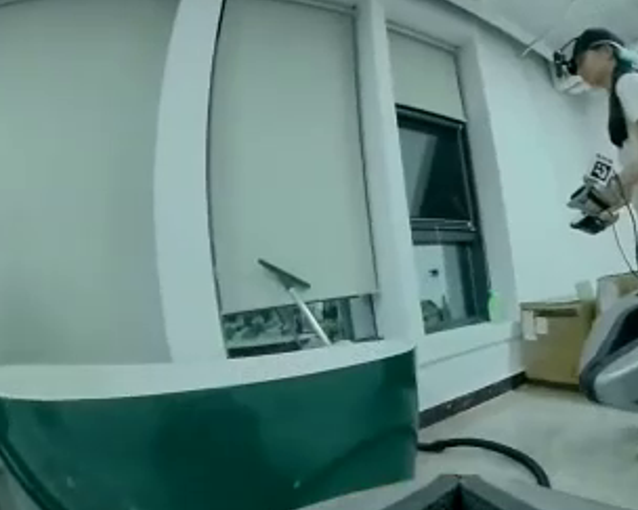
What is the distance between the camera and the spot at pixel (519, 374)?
~156.8 cm
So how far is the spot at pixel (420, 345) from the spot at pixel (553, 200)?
~157.1 cm
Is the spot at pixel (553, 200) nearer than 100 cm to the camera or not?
no
